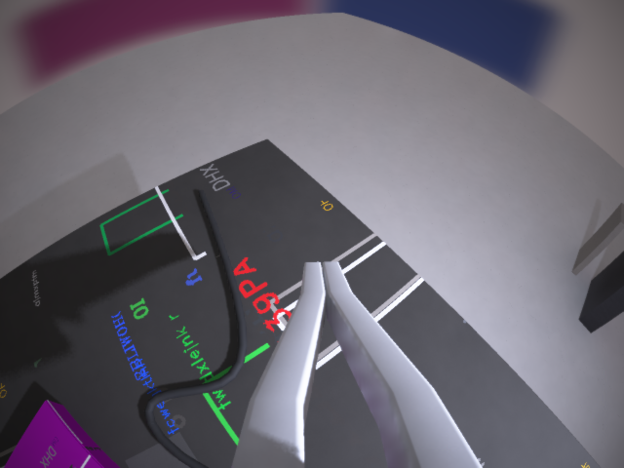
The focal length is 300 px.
Query: Relative to the gripper, is the point at 206,175 on the left?
Result: Yes
Query: Current distance from fingertips to the point at 284,173? Report lengths in centimeters.
Result: 17.7 cm, roughly.
Query: pointing line of jaws within 1 cm of the point at 283,188
Result: No
Query: Forward gap along the approach axis between gripper tips and the point at 283,188? Report lengths in centimeters.
Result: Around 15.4 cm forward.
Query: For alignment with the point at 206,175, how much vertical motion in the tool frame does the gripper need? Report lengths in centimeters.
Result: 2.6 cm up.
Query: how far forward along the approach axis is the point at 206,175 relative to the finger tips
Report lengths in centimeters.
Result: 17.0 cm or so.
